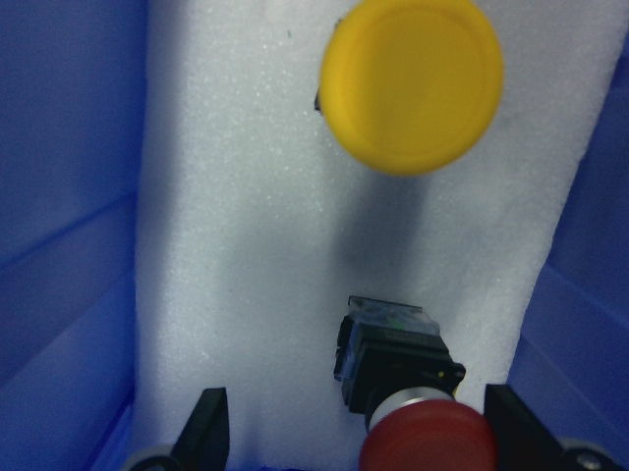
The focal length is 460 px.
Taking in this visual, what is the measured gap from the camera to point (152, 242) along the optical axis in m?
0.184

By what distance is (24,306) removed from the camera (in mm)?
121

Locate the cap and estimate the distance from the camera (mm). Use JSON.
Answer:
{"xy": [428, 444], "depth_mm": 118}

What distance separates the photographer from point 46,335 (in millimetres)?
135

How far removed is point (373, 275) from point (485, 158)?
0.064 m

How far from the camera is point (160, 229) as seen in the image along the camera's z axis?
7.19 inches

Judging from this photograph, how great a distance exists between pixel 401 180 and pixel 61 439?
6.07 inches

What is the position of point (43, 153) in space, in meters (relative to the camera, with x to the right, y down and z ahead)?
(-0.072, -0.022, 0.119)

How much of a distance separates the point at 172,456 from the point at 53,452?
76 mm

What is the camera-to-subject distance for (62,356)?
0.148 metres

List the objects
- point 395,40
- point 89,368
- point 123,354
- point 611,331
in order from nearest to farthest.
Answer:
point 395,40, point 611,331, point 89,368, point 123,354

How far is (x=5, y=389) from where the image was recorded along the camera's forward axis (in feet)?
0.392

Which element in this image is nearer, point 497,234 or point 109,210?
point 109,210

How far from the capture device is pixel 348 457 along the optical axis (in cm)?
21.7

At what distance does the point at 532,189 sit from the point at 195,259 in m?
0.138

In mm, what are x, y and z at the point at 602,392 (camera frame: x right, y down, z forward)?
(90, 49, 143)

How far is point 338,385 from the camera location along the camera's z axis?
20.5cm

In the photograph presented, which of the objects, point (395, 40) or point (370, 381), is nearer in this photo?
point (395, 40)
